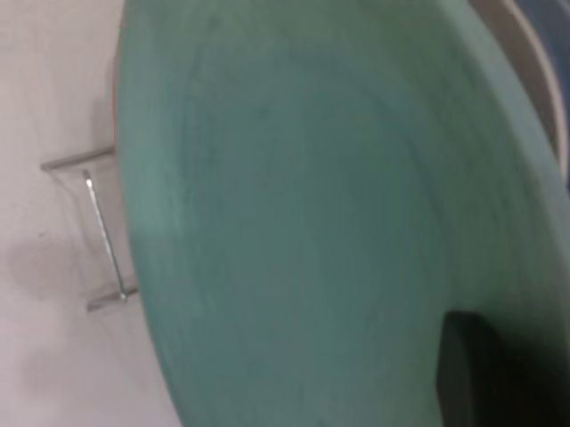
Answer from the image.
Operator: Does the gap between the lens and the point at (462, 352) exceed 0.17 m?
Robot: no
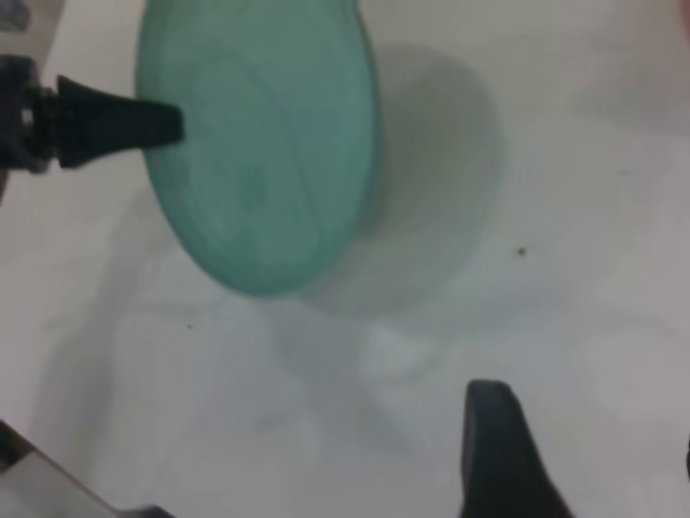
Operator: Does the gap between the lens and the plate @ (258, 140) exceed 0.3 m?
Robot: yes
